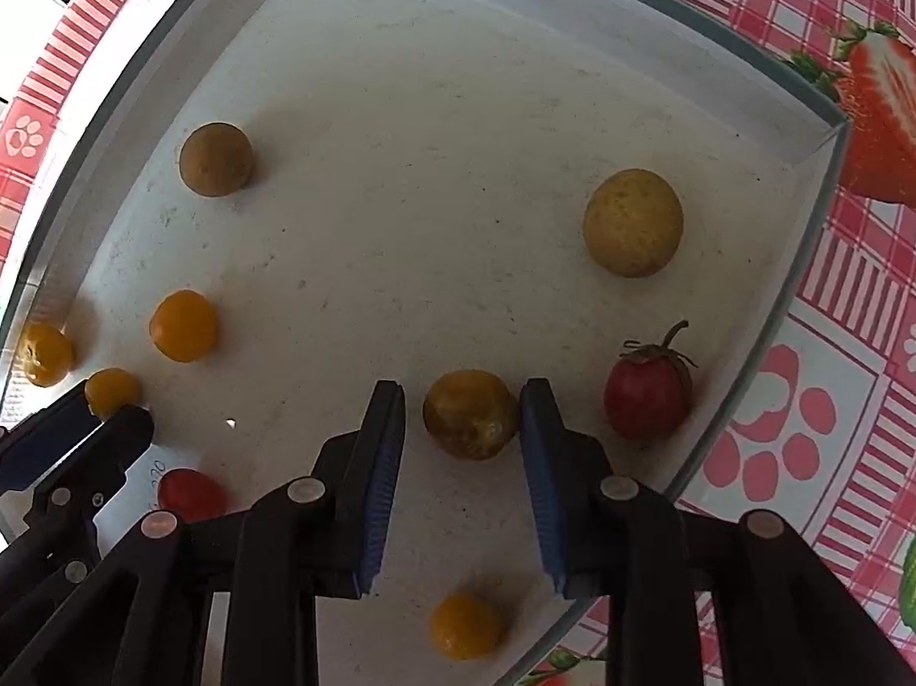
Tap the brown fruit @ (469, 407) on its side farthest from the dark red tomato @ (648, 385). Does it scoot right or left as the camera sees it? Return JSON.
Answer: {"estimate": "right"}
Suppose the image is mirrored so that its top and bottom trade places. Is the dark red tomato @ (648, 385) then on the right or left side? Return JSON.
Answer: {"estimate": "right"}
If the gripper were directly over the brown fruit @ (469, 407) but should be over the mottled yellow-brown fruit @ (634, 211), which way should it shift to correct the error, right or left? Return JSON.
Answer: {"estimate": "right"}
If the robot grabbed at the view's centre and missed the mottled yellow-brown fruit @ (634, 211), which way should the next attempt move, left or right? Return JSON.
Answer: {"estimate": "right"}
